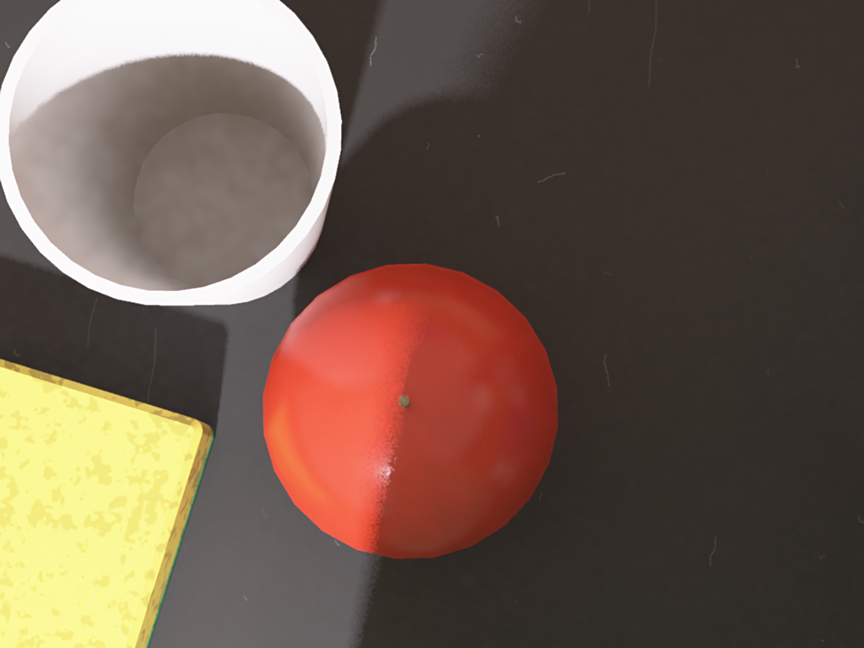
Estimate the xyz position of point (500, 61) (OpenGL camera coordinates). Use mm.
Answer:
(18, 70, -645)

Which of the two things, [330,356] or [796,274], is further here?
[796,274]

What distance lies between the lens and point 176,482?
60.6cm

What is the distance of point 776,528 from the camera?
2.072 ft

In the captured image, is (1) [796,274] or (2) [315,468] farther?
(1) [796,274]

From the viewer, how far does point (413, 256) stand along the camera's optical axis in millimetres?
641

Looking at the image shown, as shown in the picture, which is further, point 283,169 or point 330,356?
point 283,169

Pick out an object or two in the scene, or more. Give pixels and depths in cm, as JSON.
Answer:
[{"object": "cup", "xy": [170, 146], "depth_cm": 64.1}]

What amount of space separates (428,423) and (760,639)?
12.1 cm

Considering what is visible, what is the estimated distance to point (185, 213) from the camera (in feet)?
2.098

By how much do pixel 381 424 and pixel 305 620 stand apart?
0.282 ft

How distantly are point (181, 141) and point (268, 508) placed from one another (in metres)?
0.100

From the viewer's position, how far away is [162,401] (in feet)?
2.097

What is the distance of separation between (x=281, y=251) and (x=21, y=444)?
11.5 cm

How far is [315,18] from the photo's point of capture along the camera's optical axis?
0.647 m

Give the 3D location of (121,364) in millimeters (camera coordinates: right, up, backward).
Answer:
(-82, -11, -640)

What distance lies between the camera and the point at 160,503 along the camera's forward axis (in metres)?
0.605

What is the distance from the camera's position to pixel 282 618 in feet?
2.077
